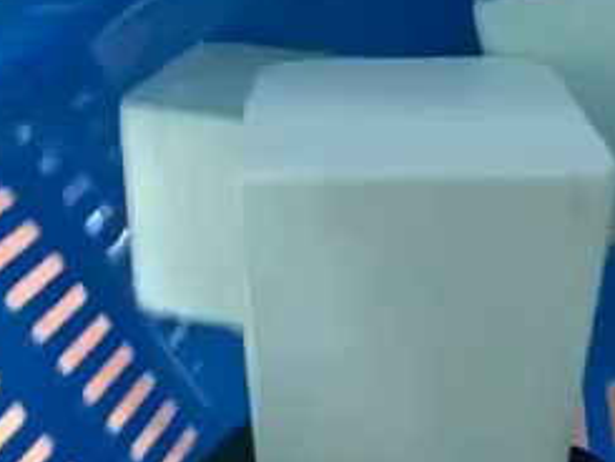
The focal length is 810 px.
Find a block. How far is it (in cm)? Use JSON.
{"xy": [433, 164], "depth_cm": 6.4}
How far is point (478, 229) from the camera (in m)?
0.065
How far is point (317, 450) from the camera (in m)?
0.077
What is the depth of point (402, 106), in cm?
7.7
